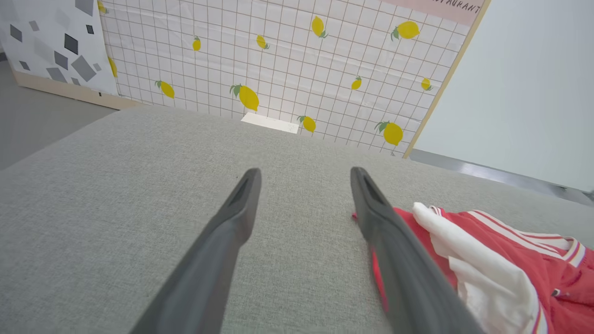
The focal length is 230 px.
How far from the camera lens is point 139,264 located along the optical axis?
0.558ft

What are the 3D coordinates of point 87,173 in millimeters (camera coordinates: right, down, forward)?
(-229, 18, 238)

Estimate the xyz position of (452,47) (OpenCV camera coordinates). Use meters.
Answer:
(0.500, -0.353, 0.709)

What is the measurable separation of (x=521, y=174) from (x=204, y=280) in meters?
1.60

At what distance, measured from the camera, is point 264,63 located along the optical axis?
2.637ft

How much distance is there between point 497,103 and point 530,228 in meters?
0.91

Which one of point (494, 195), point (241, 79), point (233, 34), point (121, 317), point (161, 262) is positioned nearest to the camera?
point (121, 317)

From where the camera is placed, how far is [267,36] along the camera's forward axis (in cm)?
75.5

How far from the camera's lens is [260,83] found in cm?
84.3

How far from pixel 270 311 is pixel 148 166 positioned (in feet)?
0.69

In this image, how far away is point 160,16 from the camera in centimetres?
75.3

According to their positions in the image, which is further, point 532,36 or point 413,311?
point 532,36

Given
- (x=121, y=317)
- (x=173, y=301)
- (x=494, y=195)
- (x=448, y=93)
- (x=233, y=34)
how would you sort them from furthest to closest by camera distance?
(x=448, y=93) > (x=233, y=34) > (x=494, y=195) > (x=121, y=317) > (x=173, y=301)

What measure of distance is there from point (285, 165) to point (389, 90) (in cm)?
65.4

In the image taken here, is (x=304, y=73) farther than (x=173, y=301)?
Yes

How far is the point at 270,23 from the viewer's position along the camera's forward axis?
2.399ft

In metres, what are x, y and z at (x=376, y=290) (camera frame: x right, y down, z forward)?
(0.068, 0.114, 0.189)

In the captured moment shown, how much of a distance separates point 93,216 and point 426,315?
25.9cm

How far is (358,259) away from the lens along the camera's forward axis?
210 mm

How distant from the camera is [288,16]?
716 millimetres

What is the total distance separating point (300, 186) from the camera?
277 millimetres

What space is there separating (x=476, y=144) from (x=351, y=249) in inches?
46.52

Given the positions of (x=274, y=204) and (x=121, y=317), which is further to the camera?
(x=274, y=204)
